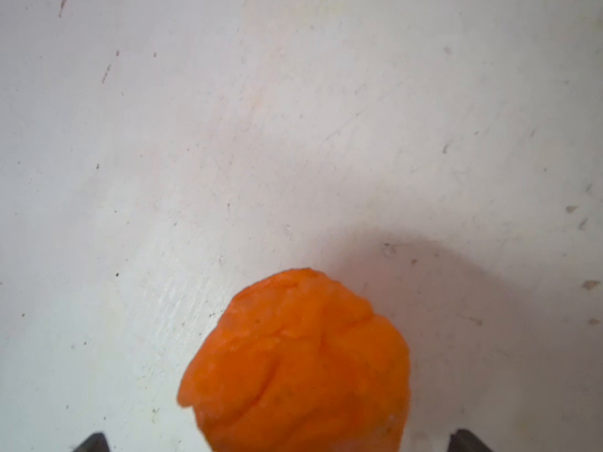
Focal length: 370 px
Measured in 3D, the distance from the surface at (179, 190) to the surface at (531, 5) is 14.0 centimeters.
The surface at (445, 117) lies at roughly 12.4 centimeters from the camera.
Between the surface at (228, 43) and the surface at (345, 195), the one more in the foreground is the surface at (345, 195).
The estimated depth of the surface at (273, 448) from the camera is 8.0 centimeters.
